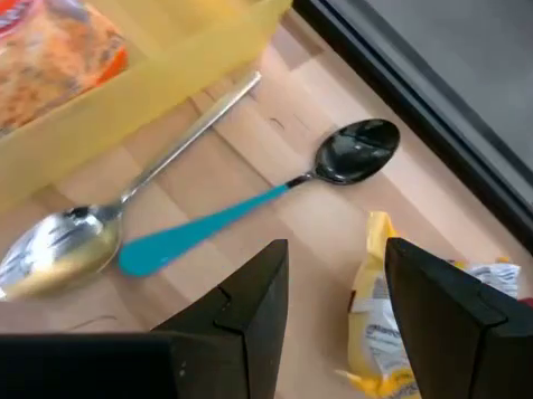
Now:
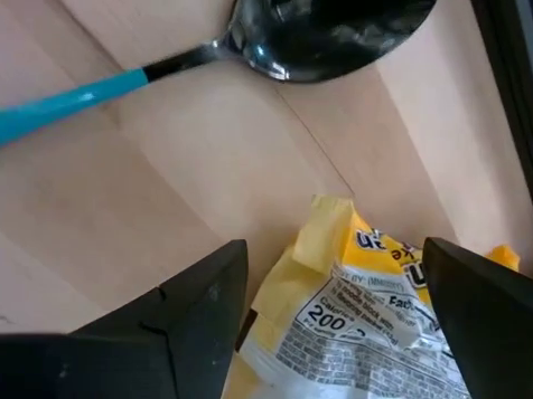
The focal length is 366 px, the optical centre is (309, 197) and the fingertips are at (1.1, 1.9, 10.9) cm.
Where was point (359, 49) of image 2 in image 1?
[375, 159]
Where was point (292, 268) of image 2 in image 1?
[369, 261]
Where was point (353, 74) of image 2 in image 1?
[374, 175]
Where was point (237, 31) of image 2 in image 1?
[320, 164]
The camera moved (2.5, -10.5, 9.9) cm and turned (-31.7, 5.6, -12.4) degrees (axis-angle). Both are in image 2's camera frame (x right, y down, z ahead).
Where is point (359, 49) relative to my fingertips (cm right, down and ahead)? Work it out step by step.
Same point in image 1: (375, 159)
Lens distortion: small
Without the rotation = (375, 159) rotated by (31.7, -5.6, 12.4) degrees = (383, -64)
Disparity in y = -64 − 49 = -113 px
Pixels from centre = -64 − 197 = -261 px
Depth = (focal length × move down − pixels from centre × move ahead) / disparity = (366 × (-10.5) − (-261) × 9.9) / (-113) = (-3843 − (-2583.9)) / (-113) = -1259.1 / (-113) = 11.1 cm
Right of the camera = (x − centre x) × depth / focal length = (359 − 309) × 11.1 / 366 = 1.5 cm
Down from the camera = (y − centre y) × depth / focal length = (49 − 197) × 11.1 / 366 = -4.5 cm
From the fingertips = (right, down, depth) − fingertips = (1.5, -4.5, 11.1) − (1.1, 1.9, 10.9) = (0.4, -6.4, 0.2) cm
Between the fingers? no
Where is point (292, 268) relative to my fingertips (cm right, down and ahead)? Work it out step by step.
Same point in image 1: (369, 261)
Lens distortion: small
Without the rotation = (369, 261) rotated by (31.7, -5.6, 12.4) degrees = (342, 61)
Disparity in y = 61 − 268 = -207 px
Pixels from centre = 61 − 197 = -136 px
Depth = (focal length × move down − pixels from centre × move ahead) / disparity = (366 × (-10.5) − (-136) × 9.9) / (-207) = (-3843 − (-1346.4)) / (-207) = -2496.6 / (-207) = 12.1 cm
Right of the camera = (x − centre x) × depth / focal length = (292 − 309) × 12.1 / 366 = -0.6 cm
Down from the camera = (y − centre y) × depth / focal length = (268 − 197) × 12.1 / 366 = 2.3 cm
From the fingertips = (right, down, depth) − fingertips = (-0.6, 2.3, 12.1) − (1.1, 1.9, 10.9) = (-1.7, 0.4, 1.2) cm
Between the fingers? maybe
